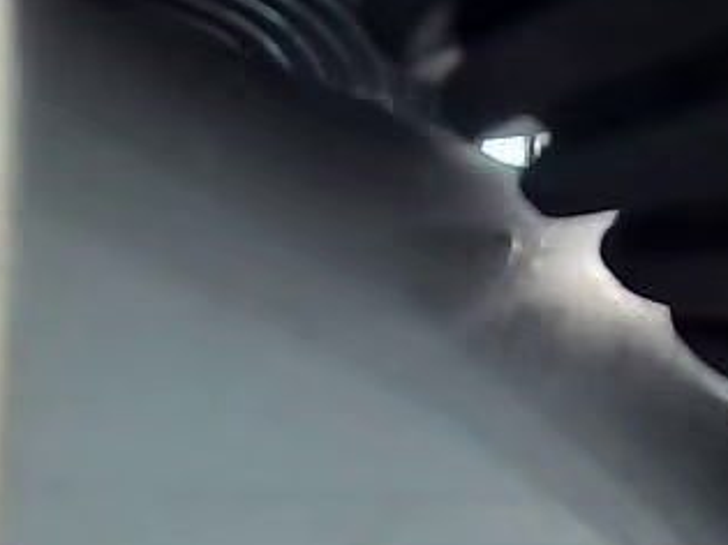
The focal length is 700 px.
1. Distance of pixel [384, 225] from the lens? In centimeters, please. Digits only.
6.5
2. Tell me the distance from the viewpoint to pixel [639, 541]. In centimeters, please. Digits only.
6.4
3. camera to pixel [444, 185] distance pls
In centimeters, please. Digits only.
6.9
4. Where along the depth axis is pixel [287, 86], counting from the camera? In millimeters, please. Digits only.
70
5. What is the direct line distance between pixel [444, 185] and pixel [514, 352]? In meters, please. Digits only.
0.017
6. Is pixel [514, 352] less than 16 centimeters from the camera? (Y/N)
Y
